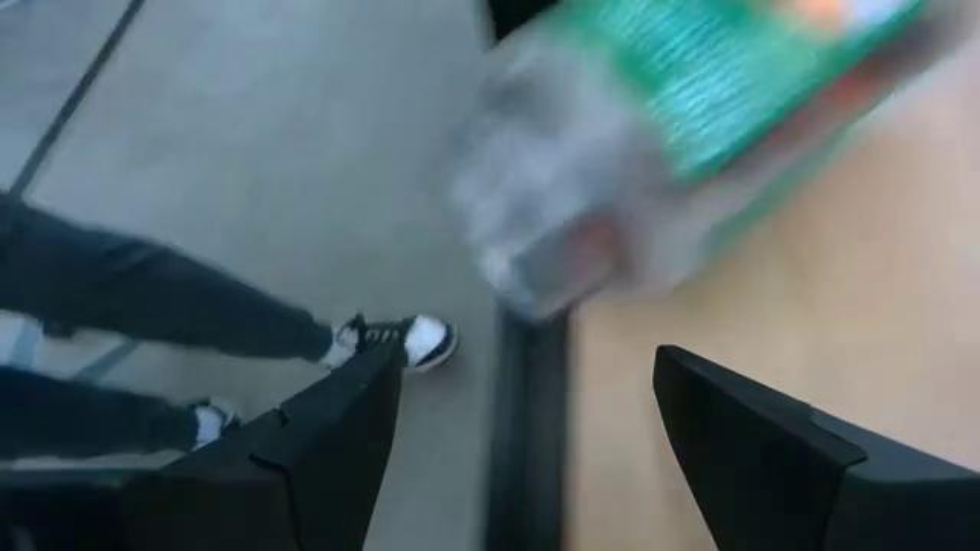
Q: how far is the bottle at [689, 123] off the gripper line vertically in the hand cam
Use meters.
A: up: 0.051
Q: Which way should I jog the tool to line it up with the bottle at [689, 123], left or right?
A: right
